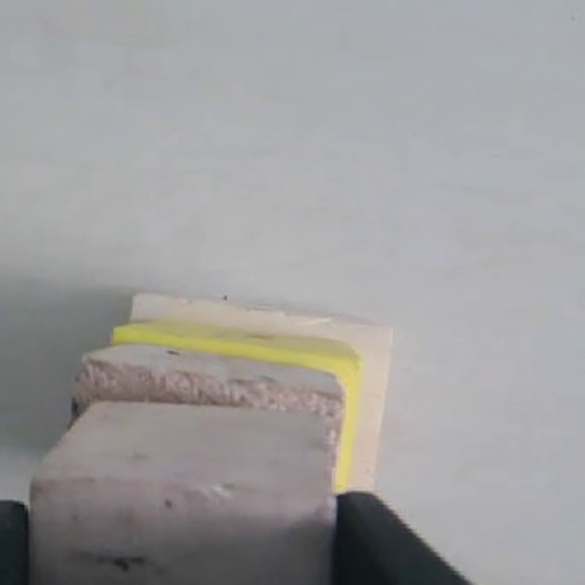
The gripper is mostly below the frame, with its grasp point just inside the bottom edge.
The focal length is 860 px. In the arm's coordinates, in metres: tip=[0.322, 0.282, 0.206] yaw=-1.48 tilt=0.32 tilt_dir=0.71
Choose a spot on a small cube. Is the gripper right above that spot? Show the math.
Small cube: at (184, 517)
Where the gripper would land: (179, 565)
Offset right in the image ≈ 0.002 m
Offset up in the image ≈ 0.011 m
Image right, in the arm's axes = (cos(yaw), sin(yaw)) = (cos(-1.48), sin(-1.48)) = (0.091, -0.996)
Image up, in the arm's axes = (-sin(yaw), cos(yaw)) = (0.996, 0.091)
Move = offset right · image right + offset up · image up = 0.002 · (0.091, -0.996) + 0.011 · (0.996, 0.091) = (0.011, -0.001) m
Goal = tip + move = (0.322, 0.282) + (0.011, -0.001) = (0.333, 0.281) m
Length of the move = √(0.011² + (-0.001)²) = 0.011 m
Lined up (within 0.02 m)? 0.011 < 0.02, so yes
